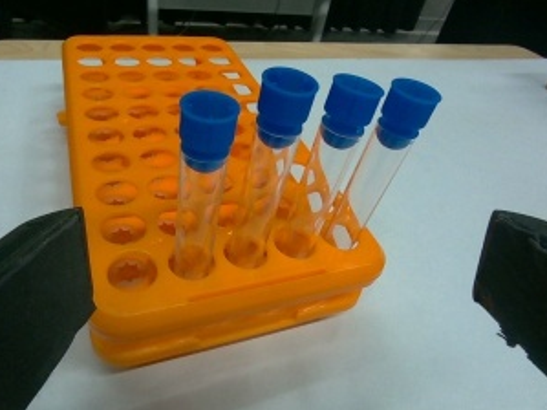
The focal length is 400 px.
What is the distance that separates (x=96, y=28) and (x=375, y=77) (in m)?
1.439

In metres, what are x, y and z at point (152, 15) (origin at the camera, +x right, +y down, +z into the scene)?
(-0.481, -0.753, 1.552)

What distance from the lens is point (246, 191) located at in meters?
0.139

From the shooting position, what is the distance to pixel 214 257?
6.21 inches

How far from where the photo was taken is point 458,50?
0.636 m

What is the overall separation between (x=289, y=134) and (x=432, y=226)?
191 millimetres

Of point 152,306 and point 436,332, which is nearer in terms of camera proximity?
point 152,306

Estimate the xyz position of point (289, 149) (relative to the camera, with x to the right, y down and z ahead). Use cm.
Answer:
(0.5, -1.7, 12.3)

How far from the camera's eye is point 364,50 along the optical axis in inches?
22.27

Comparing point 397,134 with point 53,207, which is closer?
point 397,134

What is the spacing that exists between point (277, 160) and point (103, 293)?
0.076 metres

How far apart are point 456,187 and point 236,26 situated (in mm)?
2095

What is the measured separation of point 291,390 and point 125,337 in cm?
7.9

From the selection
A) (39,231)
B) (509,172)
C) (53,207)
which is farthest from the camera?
(509,172)

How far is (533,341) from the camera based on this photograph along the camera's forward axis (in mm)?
76

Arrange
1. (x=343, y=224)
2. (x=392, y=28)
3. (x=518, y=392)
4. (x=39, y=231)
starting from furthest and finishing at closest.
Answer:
(x=392, y=28)
(x=518, y=392)
(x=343, y=224)
(x=39, y=231)

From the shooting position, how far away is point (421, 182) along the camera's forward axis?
312 mm

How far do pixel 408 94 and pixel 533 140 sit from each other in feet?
1.129

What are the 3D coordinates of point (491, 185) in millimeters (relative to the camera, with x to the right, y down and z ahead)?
(172, -15, 327)

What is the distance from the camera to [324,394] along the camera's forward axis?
17.4 cm

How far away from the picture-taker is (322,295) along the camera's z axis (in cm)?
16.8

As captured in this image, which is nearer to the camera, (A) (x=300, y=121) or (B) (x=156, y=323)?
(A) (x=300, y=121)

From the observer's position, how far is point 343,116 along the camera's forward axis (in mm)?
124
